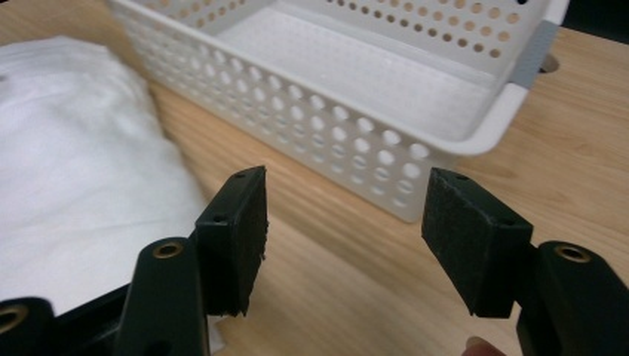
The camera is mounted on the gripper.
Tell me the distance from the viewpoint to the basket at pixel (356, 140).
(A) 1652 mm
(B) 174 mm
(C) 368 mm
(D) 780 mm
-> (B)
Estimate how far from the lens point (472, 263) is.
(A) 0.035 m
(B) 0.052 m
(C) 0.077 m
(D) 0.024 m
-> (C)
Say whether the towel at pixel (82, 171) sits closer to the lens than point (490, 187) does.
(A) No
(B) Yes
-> (B)
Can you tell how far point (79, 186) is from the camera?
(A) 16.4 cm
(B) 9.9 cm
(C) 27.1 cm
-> (A)
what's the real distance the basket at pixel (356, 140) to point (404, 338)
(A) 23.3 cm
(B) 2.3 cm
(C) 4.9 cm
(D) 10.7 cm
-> (D)
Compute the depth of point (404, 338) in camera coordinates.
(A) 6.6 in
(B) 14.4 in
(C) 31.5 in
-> (A)
